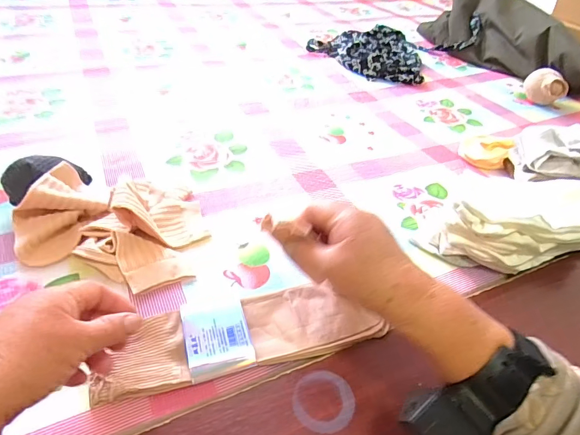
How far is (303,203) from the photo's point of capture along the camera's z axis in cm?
52.9

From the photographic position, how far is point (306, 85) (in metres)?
0.860

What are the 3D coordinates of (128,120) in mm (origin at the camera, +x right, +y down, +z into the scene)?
(-267, -161, 682)

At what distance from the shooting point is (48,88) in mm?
770

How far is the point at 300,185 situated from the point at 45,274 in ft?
1.038

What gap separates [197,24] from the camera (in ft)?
3.645

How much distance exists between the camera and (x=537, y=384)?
24.3 centimetres

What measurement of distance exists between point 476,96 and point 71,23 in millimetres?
1019

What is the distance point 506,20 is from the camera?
3.176ft

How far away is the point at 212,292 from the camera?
414 mm

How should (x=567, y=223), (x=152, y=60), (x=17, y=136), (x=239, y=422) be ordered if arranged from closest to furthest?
(x=239, y=422) < (x=567, y=223) < (x=17, y=136) < (x=152, y=60)

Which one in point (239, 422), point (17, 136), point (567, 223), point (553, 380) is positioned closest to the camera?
point (553, 380)

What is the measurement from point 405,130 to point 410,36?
61.6 centimetres

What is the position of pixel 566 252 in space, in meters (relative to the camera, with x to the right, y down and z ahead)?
(0.328, 0.041, 0.455)

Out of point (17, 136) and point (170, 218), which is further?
point (17, 136)

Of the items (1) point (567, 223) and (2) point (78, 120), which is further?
(2) point (78, 120)

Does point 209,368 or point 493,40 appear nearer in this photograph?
point 209,368

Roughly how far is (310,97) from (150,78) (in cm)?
32.2

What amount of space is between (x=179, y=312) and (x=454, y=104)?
2.346 ft

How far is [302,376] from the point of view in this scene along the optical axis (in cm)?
34.2

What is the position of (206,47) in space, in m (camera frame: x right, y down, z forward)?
(-0.202, -0.416, 0.996)

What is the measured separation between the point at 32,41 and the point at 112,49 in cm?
17.8

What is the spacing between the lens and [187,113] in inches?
28.25
